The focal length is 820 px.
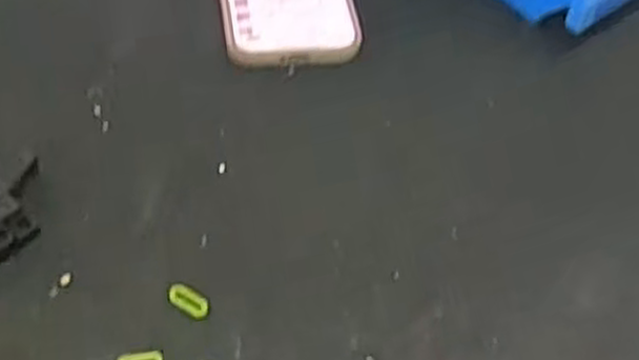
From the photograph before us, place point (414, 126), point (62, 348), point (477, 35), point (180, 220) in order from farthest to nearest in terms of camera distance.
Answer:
point (477, 35), point (414, 126), point (180, 220), point (62, 348)

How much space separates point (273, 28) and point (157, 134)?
98 mm

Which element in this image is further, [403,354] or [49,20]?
[49,20]

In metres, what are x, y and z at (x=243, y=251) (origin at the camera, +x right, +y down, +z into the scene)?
(-0.037, 0.034, 0.394)

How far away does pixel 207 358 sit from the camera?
357 mm

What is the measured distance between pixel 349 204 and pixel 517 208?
0.086m

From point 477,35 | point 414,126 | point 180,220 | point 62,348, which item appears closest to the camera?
point 62,348

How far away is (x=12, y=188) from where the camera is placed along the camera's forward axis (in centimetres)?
39.1

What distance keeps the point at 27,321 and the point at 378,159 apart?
19.3 cm

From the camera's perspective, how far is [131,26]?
1.561 ft

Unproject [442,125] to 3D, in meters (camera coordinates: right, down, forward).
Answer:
(0.067, -0.030, 0.455)

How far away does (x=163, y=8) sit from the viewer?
485 millimetres

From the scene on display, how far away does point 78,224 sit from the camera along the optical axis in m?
0.390

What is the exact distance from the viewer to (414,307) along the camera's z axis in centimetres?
38.5

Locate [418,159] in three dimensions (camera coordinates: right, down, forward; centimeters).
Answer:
(5.2, -1.1, 43.8)

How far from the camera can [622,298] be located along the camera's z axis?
39.8 centimetres

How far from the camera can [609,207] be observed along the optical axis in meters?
0.430

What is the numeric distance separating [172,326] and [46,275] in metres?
0.066

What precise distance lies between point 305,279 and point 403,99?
12.9 cm

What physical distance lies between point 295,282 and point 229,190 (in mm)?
62

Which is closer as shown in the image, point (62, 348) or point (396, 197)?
point (62, 348)

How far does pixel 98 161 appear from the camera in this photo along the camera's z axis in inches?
16.25

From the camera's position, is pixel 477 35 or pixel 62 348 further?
pixel 477 35
